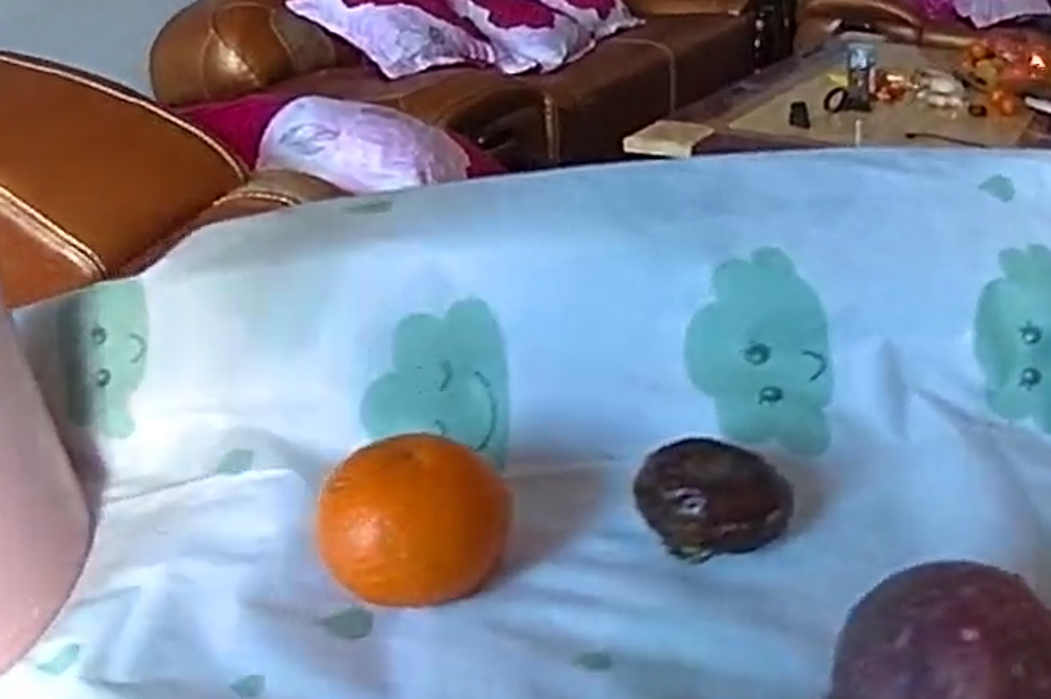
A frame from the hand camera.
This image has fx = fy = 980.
[request] To get the orange at column 412, row 519 sliding away from the large purple fruit at column 960, row 683, which side of it do I hit, left or right, camera view?
[reply] right
[request] After exchanging the two side halves of this picture, would the right half contain the dark round fruit at column 713, row 500?
[reply] no
[request] If a robot sorting these two by position mixed up its rule and ordered them right-to-left instead of left-to-right, which comes first, the orange at column 412, row 519 or the large purple fruit at column 960, row 683?
[reply] the large purple fruit
